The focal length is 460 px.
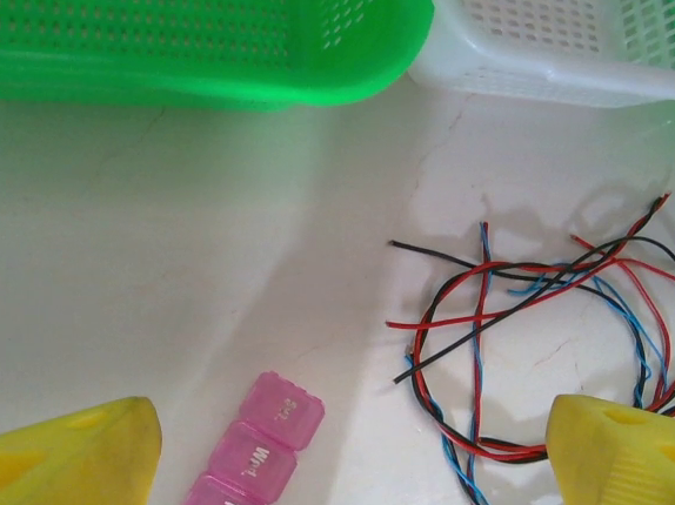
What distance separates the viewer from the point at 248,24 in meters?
0.282

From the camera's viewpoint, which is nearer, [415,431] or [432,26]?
[432,26]

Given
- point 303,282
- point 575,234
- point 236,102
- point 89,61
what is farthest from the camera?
point 575,234

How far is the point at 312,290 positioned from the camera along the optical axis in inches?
10.89

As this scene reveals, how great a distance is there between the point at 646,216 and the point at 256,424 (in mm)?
336

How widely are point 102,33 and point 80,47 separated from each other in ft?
0.048

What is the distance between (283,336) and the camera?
0.268 m

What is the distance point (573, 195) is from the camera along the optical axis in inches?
13.71

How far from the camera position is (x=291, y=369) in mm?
267

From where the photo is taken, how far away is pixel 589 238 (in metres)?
0.347

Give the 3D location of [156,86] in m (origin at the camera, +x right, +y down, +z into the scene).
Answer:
(-0.067, -0.062, 0.171)

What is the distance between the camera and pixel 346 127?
298 millimetres

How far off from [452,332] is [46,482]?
265mm

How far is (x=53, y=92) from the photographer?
220 mm

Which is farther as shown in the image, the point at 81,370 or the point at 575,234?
the point at 575,234

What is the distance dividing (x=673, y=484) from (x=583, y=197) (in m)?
0.334

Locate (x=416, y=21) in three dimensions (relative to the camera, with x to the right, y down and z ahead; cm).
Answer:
(3.6, -10.5, 20.7)

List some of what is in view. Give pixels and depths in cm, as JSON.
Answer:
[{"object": "pink pill box", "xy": [252, 462], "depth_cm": 23.2}]
